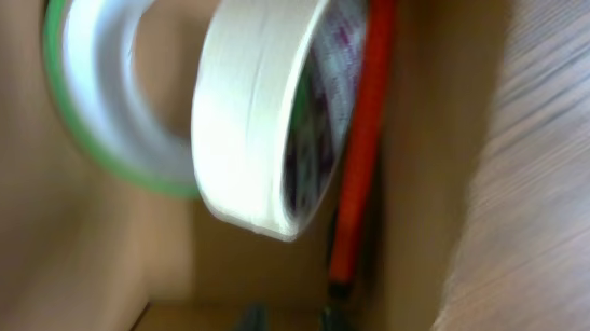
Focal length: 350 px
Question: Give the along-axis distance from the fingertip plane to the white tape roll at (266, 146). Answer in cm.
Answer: 2.1

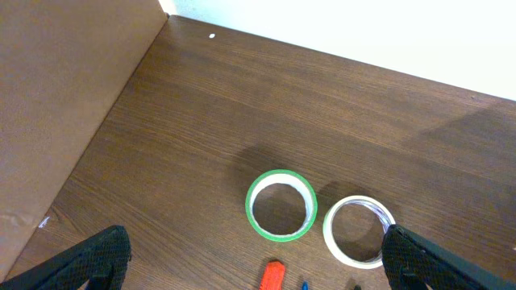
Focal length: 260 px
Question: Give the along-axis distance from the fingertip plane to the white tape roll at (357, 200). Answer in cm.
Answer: 21.8

